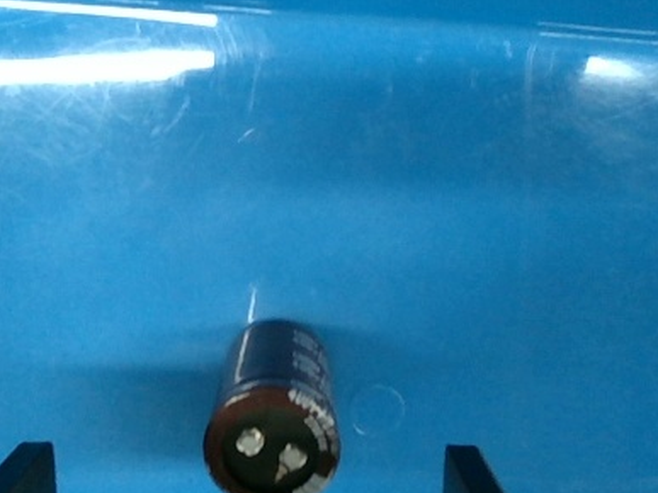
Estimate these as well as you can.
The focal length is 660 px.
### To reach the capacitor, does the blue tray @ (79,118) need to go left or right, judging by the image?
Right.

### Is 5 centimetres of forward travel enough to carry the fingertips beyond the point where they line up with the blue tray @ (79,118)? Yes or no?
Yes.

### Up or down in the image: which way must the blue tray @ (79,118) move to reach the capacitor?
Down.

